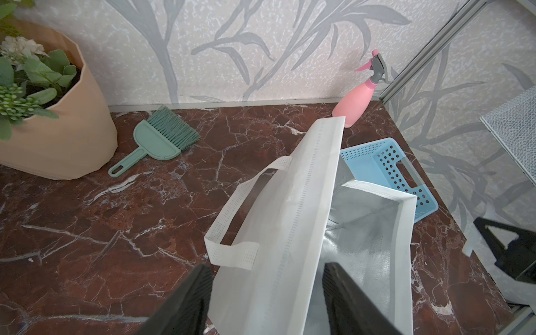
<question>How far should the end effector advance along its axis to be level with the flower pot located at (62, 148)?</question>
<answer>About 21.1 cm</answer>
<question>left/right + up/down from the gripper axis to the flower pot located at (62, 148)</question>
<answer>Left by 31.9 cm; down by 2.0 cm</answer>
